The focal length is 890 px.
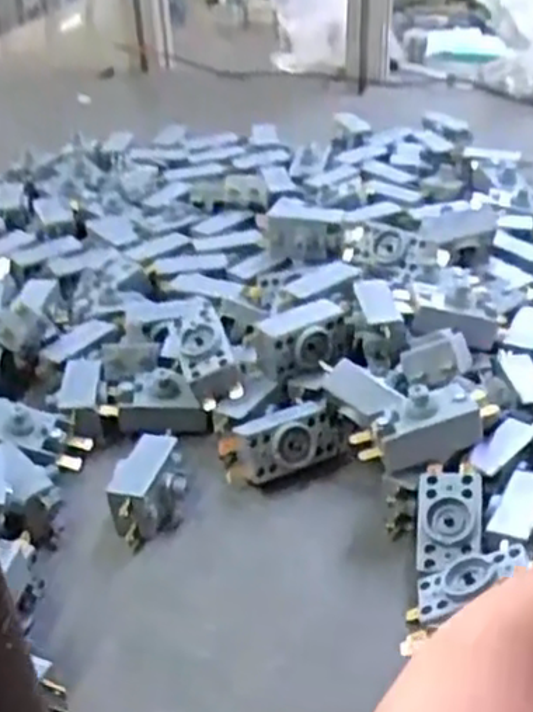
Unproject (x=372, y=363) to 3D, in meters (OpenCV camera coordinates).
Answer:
(0.057, 0.005, 0.483)

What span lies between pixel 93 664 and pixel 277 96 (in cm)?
74.1

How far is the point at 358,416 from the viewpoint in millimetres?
436

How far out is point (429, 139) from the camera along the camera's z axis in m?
0.753

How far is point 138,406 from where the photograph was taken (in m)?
0.473

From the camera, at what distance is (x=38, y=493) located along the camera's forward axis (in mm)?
412

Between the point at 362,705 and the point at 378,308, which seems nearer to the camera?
the point at 362,705

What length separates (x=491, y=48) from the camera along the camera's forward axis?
1.054 m

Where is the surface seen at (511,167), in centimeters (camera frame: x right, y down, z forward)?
(18.2, -13.5, 69.1)

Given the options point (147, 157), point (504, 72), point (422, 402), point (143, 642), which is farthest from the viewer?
point (504, 72)

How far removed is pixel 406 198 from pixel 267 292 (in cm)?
15.6

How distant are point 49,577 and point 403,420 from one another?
6.88 inches

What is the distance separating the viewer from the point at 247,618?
36.9cm

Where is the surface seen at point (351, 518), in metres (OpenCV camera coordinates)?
(0.041, 0.078, 0.418)

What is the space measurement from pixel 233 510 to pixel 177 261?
217mm

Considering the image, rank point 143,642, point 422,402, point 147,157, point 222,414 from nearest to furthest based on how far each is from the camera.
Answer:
point 143,642 → point 422,402 → point 222,414 → point 147,157

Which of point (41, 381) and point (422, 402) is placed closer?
point (422, 402)

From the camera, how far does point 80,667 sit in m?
0.350

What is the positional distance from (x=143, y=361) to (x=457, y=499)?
0.195m

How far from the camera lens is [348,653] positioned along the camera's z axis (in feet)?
1.150

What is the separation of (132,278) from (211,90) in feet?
1.641

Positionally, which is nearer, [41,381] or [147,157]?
[41,381]

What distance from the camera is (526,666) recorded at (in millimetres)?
193
